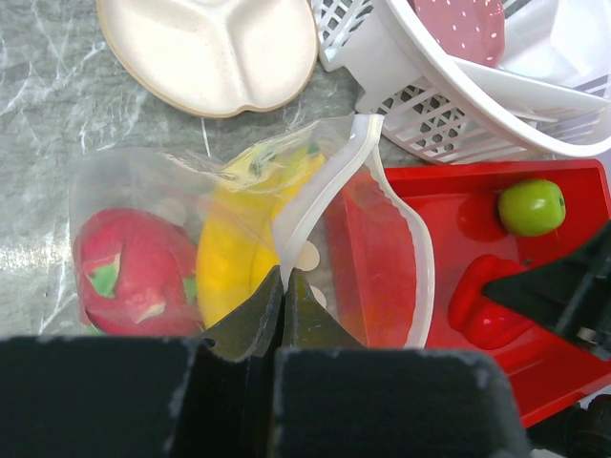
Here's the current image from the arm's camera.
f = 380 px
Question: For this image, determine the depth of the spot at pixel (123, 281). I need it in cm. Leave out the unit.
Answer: 24.2

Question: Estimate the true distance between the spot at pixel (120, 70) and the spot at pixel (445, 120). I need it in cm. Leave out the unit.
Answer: 31.8

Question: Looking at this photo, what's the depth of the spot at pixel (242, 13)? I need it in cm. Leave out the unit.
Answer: 37.8

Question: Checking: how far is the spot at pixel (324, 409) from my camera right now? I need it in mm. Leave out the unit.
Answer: 30

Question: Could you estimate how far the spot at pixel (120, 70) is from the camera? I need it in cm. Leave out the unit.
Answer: 35.0

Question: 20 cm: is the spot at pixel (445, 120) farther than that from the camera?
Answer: yes

